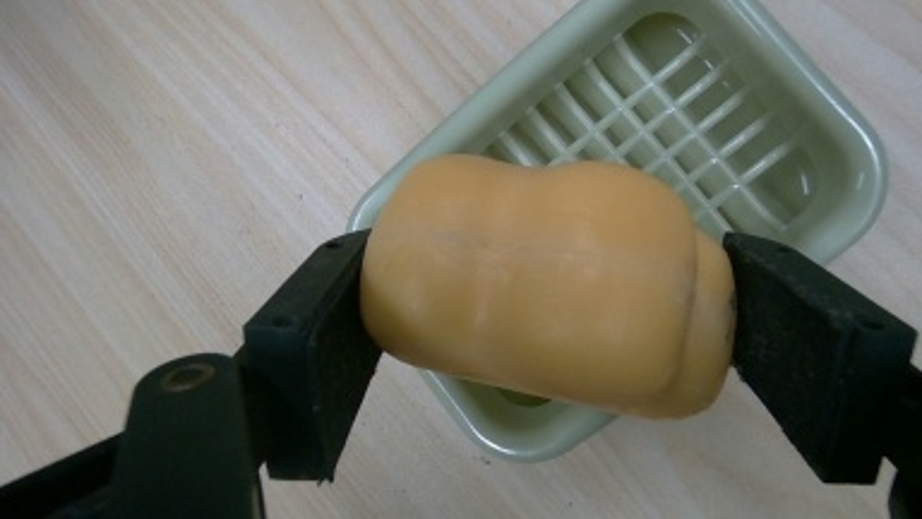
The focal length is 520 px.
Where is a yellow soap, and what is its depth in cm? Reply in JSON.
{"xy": [546, 277], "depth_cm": 7.1}
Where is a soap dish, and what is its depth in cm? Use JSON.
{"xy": [666, 85], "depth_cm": 14.1}
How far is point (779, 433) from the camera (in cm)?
15.3
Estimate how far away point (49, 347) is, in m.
0.20
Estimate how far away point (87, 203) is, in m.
0.19
